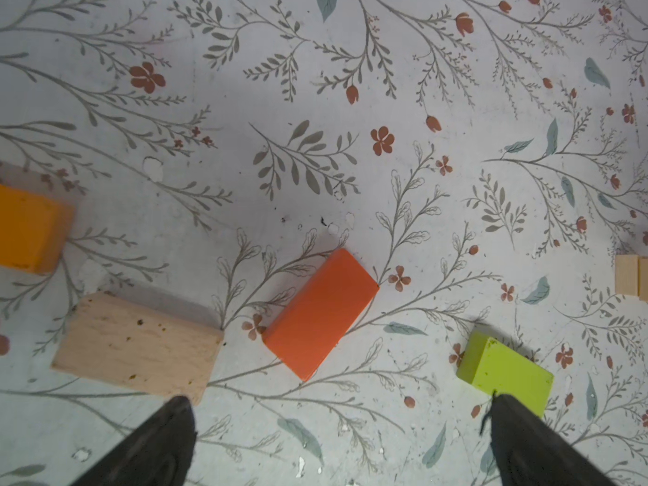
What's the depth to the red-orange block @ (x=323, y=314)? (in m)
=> 0.163 m
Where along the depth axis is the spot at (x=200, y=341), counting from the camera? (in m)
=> 0.149 m
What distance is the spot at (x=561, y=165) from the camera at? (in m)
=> 0.227 m
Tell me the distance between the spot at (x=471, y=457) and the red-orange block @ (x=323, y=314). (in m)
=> 0.139 m
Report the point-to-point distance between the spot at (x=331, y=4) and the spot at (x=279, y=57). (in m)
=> 0.047 m
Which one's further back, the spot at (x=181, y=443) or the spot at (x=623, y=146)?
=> the spot at (x=623, y=146)
